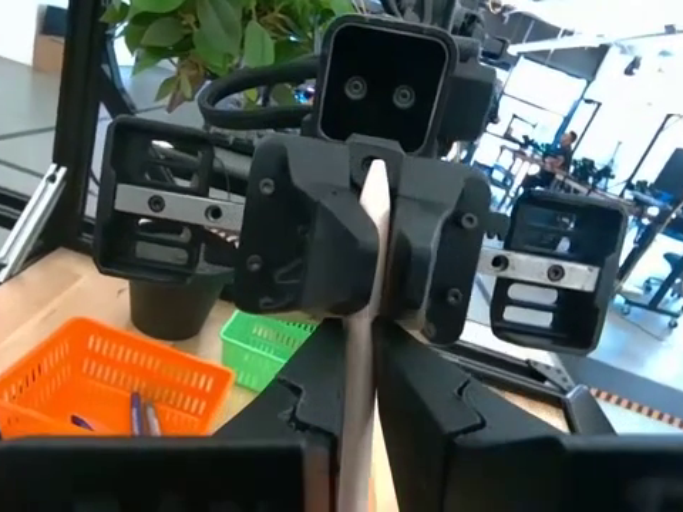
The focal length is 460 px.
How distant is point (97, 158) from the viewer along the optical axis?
1.841 ft

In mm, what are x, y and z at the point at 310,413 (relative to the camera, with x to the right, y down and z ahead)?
(-4, 22, 63)

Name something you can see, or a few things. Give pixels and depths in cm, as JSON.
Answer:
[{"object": "pale pencil", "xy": [363, 320], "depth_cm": 10.2}]

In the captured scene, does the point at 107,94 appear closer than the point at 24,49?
Yes

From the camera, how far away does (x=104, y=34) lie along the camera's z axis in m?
0.488

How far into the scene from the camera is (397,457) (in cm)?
8.6

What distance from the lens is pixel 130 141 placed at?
0.531 ft

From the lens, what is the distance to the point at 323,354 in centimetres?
8.4

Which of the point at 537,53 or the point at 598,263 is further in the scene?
the point at 537,53

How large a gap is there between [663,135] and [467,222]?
508.4 cm

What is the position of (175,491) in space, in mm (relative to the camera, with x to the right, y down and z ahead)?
(-13, 18, 35)

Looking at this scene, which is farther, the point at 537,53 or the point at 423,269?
the point at 537,53

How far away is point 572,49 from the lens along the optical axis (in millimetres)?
4454

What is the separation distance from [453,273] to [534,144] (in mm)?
4917

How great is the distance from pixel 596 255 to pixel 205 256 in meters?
0.143

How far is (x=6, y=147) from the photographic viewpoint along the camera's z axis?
2684 millimetres

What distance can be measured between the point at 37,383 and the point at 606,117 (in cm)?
511.8

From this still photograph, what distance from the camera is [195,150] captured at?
16.4cm
